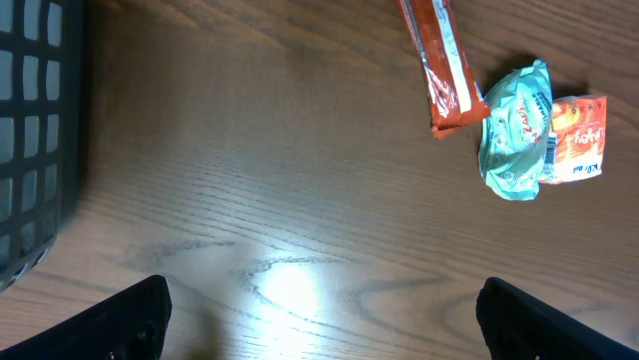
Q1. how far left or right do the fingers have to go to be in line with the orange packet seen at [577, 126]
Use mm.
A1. Right by 224 millimetres

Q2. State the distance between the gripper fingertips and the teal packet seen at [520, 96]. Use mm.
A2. 259 millimetres

